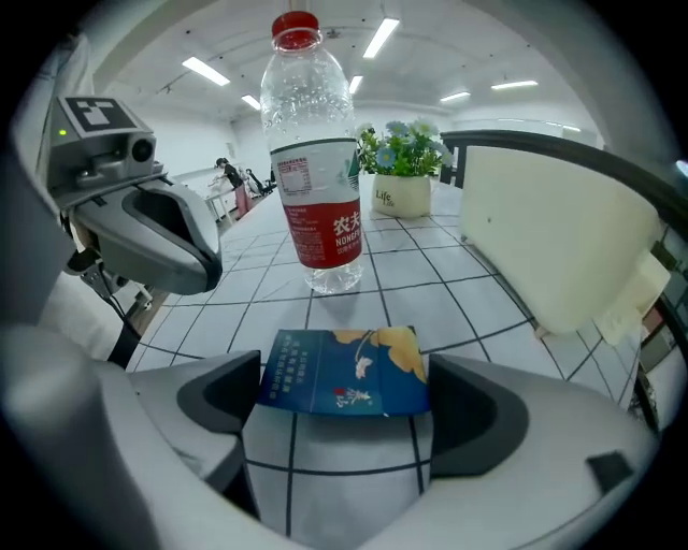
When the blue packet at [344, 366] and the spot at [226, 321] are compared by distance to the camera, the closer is the blue packet at [344, 366].
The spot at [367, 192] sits 45.8 cm from the camera.
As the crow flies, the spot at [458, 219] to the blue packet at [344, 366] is 31.9 cm.
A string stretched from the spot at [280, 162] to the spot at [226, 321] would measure 14.6 cm.
